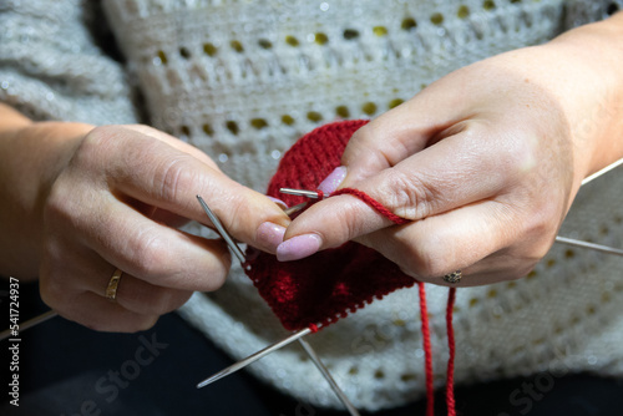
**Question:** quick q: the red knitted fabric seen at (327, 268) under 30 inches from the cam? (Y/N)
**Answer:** Y

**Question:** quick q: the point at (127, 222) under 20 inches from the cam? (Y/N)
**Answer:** Y

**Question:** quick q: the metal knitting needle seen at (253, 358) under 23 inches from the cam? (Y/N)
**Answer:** Y

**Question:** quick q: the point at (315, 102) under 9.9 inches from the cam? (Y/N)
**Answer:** N

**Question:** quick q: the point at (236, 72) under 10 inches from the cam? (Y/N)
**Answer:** N

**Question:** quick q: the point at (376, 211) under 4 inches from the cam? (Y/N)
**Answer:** N

